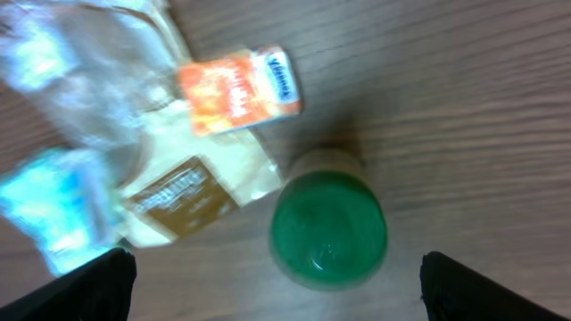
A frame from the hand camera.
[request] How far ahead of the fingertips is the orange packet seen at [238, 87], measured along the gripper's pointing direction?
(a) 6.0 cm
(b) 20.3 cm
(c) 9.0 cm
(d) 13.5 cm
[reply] (d)
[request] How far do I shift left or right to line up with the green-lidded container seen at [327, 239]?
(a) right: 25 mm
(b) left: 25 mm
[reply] (a)
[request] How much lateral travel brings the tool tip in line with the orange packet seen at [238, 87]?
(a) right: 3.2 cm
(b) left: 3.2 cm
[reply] (b)
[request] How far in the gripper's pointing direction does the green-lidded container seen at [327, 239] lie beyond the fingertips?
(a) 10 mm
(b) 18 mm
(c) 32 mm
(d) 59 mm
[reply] (d)
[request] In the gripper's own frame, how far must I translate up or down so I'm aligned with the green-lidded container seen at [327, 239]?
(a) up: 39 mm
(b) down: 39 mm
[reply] (b)
